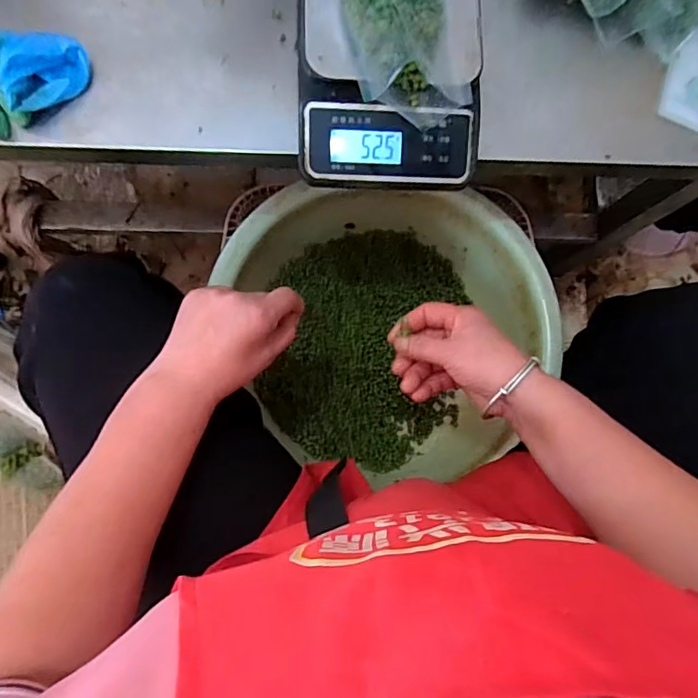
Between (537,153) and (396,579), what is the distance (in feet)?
1.340

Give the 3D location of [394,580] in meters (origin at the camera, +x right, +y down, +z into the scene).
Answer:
(0.020, 0.100, 0.221)

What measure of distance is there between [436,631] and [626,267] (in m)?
0.949

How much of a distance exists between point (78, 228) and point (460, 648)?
2.249 feet

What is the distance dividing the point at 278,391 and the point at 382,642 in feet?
1.486

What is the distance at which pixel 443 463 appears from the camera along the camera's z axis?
1.941ft

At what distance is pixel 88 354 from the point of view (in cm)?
40.4

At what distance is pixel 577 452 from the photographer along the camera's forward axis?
0.361m

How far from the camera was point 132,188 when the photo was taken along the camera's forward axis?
876mm

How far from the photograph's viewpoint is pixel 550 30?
1.642 ft

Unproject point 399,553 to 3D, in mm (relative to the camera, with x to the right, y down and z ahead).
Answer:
(24, 97, 243)

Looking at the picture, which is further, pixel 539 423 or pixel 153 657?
pixel 539 423

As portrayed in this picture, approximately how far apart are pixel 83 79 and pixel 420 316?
0.351m

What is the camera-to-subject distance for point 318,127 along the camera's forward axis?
1.434 ft

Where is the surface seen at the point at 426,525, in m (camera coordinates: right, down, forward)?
(0.043, 0.097, 0.283)

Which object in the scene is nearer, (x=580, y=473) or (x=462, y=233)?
(x=580, y=473)

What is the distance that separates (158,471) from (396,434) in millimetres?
372

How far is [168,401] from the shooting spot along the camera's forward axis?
14.04 inches

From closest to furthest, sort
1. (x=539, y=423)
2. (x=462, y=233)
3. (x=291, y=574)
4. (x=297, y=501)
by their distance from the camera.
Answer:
(x=291, y=574) < (x=539, y=423) < (x=297, y=501) < (x=462, y=233)

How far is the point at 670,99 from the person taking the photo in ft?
1.627

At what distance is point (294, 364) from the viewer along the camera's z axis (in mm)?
633

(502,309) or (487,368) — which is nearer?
(487,368)

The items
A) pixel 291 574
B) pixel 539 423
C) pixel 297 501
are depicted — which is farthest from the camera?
pixel 297 501
